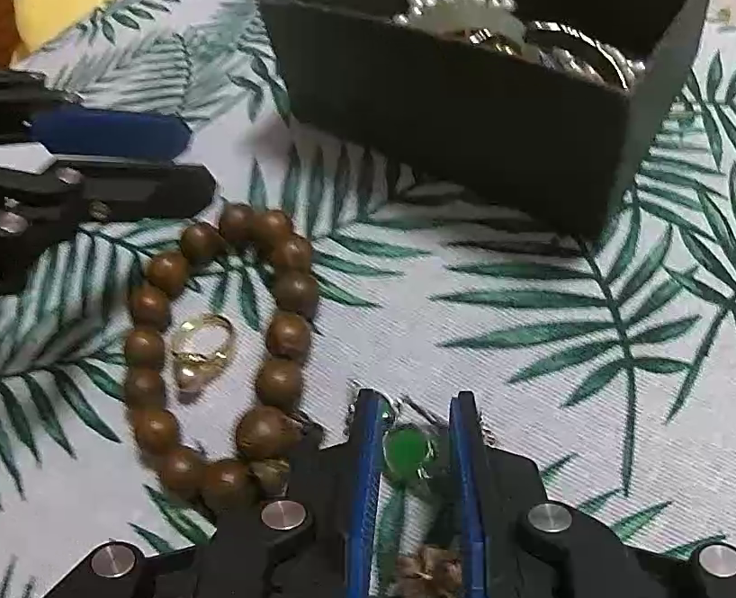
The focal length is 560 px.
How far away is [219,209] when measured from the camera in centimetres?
18.9

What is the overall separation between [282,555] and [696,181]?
0.170 meters

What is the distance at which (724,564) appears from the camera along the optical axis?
0.061m

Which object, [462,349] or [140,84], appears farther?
[140,84]

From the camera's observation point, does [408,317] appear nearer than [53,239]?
No

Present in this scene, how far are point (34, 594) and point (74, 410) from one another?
59 millimetres

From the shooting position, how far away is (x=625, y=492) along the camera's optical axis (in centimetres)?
11.5

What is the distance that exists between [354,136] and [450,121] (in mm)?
48

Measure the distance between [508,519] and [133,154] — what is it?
172mm

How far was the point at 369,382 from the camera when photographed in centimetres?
14.3

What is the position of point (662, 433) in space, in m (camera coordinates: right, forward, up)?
(0.072, 0.120, -0.034)

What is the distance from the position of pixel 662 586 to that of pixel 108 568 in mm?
80

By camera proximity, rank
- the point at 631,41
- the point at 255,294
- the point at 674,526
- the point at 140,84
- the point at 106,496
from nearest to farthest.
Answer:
the point at 674,526 < the point at 106,496 < the point at 255,294 < the point at 631,41 < the point at 140,84

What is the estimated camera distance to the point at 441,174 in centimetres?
17.7

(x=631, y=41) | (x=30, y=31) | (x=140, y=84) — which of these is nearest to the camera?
(x=631, y=41)

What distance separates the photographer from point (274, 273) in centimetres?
16.1

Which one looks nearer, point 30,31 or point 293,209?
point 293,209

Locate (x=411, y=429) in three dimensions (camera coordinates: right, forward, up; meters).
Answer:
(0.010, 0.129, -0.031)

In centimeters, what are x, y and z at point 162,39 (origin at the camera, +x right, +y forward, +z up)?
(-12.2, 28.0, 14.8)

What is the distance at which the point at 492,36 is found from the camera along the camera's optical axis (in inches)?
7.59

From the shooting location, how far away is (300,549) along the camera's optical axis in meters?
0.077

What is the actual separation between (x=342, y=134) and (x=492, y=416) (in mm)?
116

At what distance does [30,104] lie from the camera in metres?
0.161
